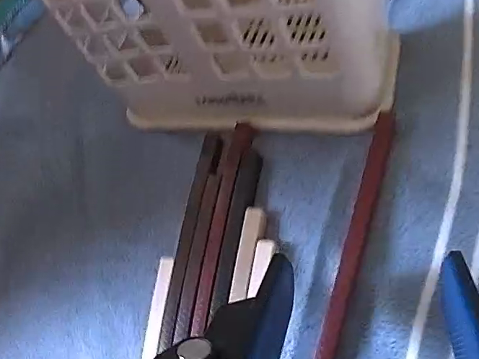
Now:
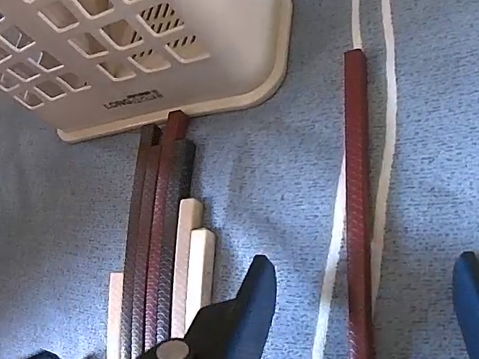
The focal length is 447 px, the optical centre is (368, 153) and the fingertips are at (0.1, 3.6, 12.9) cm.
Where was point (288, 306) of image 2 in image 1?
[380, 330]
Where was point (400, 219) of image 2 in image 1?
out of view
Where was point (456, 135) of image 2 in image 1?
out of view
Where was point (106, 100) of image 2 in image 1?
[201, 94]
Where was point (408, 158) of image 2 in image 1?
out of view
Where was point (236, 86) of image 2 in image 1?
[344, 111]
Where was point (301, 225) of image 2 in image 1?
[402, 256]
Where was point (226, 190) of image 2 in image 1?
[323, 210]
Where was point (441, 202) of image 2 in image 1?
out of view
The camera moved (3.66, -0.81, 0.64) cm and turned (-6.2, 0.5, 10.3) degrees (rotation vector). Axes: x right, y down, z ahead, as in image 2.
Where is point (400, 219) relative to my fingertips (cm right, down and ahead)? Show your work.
Match in image 1: out of view, so can't triangulate
Estimated depth ≈ 13.4 cm
Right of the camera = (x − centre x) × depth ÷ focal length = (400 − 368) × 13.4 ÷ 447 = 1.0 cm
Down from the camera = (y − centre y) × depth ÷ focal length = (219 − 153) × 13.4 ÷ 447 = 2.0 cm
Offset = (right, down, depth) − fingertips = (1.0, 2.0, 13.4) − (0.1, 3.6, 12.9) = (0.9, -1.6, 0.5) cm
Is that point where the fingertips would close? maybe
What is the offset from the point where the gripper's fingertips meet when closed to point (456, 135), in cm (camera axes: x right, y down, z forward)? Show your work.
Match in image 1: out of view, so can't triangulate
Estimated depth ≈ 13.9 cm
Right of the camera = (x − centre x) × depth ÷ focal length = (456 − 368) × 13.9 ÷ 447 = 2.7 cm
Down from the camera = (y − centre y) × depth ÷ focal length = (135 − 153) × 13.9 ÷ 447 = -0.6 cm
Offset = (right, down, depth) − fingertips = (2.7, -0.6, 13.9) − (0.1, 3.6, 12.9) = (2.6, -4.2, 1.0) cm
Is that point where the fingertips would close? no
